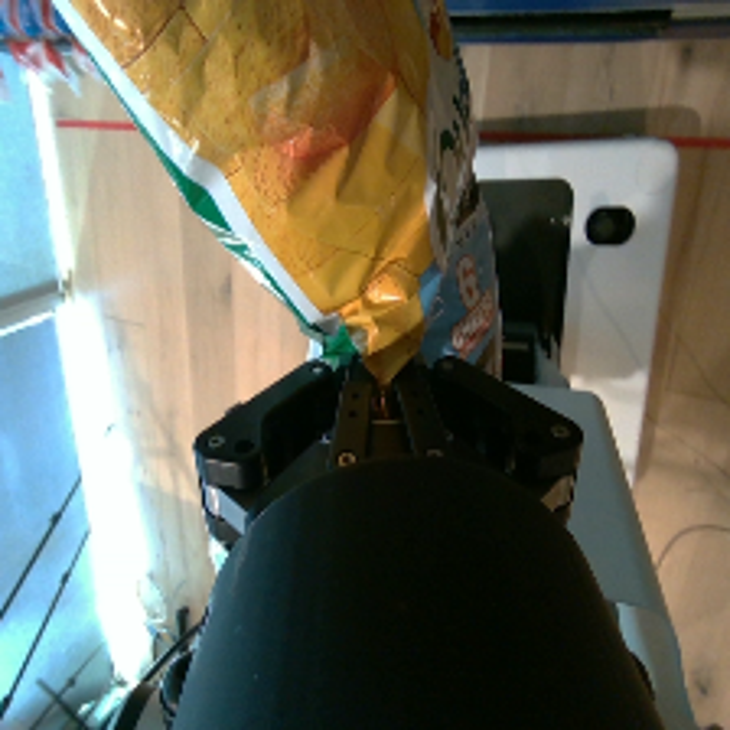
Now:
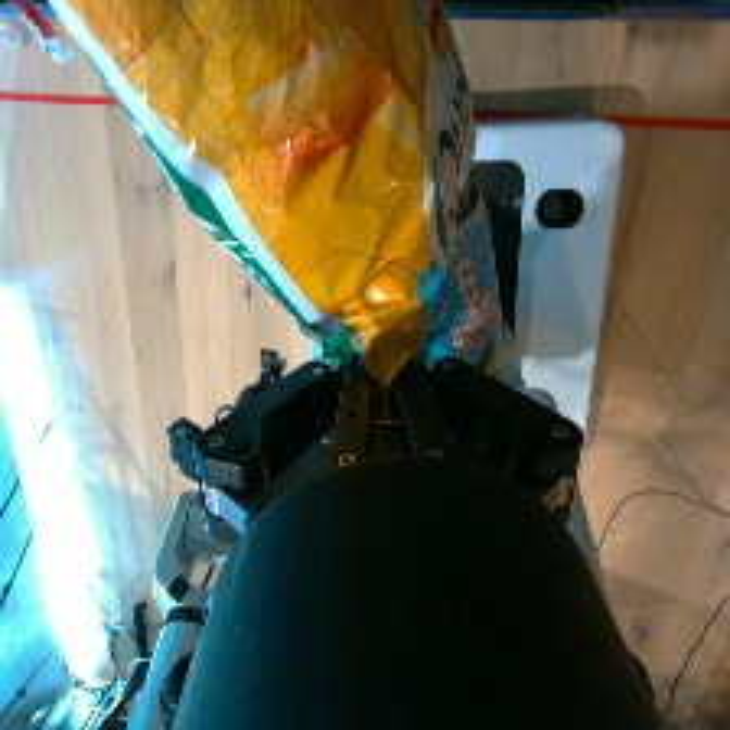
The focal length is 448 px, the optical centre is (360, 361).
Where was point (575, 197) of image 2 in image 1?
[627, 215]
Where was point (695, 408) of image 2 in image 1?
out of view
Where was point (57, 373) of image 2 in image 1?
[119, 378]
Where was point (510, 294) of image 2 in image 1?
[557, 311]
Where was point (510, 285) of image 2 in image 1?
[557, 302]
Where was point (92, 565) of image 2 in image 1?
[141, 566]
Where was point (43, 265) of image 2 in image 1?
[114, 277]
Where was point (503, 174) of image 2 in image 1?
[551, 191]
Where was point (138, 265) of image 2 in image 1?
[198, 279]
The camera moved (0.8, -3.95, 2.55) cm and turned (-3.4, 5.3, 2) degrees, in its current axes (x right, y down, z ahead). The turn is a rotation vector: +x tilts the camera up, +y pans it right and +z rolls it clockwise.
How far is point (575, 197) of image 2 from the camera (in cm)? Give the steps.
In image 1: (627, 215)
Lens distortion: too large to triangulate
Estimated depth ~ 78.7 cm
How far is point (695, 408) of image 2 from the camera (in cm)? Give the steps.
In image 1: out of view, so can't triangulate
Estimated depth ~ 103.0 cm
